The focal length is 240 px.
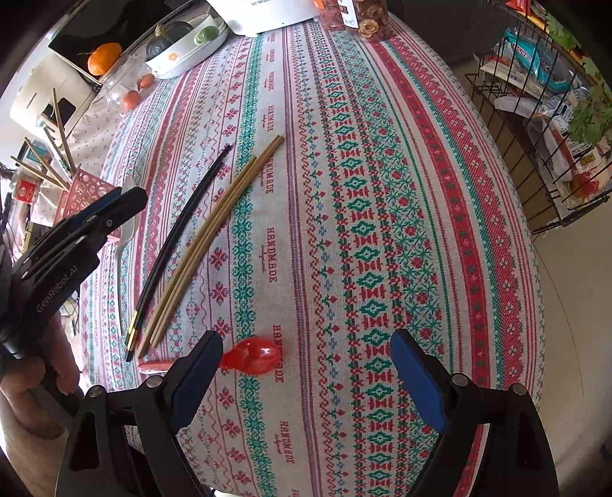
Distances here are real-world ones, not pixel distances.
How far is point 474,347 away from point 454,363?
0.016m

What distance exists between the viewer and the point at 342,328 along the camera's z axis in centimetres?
14.5

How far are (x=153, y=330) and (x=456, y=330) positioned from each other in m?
0.257

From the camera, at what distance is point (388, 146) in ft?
0.518

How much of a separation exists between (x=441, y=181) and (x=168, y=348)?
0.270 meters

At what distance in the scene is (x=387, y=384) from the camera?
0.421ft

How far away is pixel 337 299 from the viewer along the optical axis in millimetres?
151

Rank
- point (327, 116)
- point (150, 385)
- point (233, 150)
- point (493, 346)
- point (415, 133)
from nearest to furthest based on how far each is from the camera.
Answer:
point (150, 385)
point (493, 346)
point (415, 133)
point (327, 116)
point (233, 150)

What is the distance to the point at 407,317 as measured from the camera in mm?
132

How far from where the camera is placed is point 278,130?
19.0cm

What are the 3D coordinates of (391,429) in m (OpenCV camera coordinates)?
(0.054, 0.104, 0.120)

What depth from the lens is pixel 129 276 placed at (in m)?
0.222

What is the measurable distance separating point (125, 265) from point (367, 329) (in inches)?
11.05

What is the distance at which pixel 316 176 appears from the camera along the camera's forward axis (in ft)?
0.561

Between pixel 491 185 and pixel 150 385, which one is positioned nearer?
pixel 150 385

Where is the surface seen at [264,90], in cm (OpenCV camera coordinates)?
(-4.9, -20.3, 20.8)

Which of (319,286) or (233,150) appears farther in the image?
(233,150)
